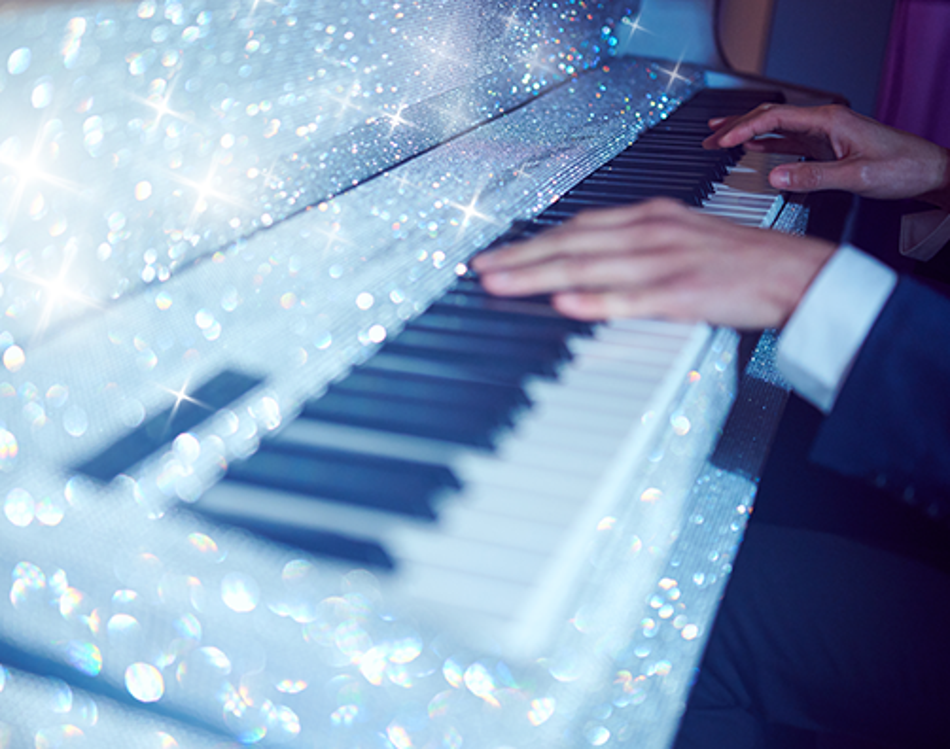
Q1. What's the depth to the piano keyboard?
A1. 1189 millimetres

